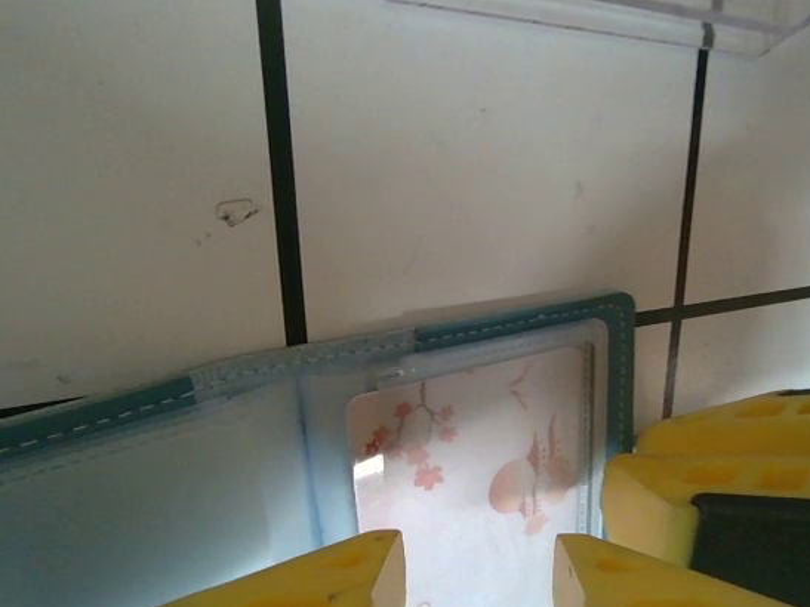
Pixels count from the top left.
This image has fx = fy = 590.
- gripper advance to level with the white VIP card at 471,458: 3.4 centimetres.
